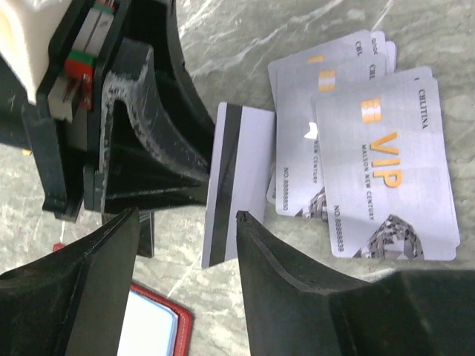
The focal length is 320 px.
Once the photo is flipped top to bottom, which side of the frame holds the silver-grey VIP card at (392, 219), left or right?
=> right
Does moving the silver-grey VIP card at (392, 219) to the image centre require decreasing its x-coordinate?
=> yes
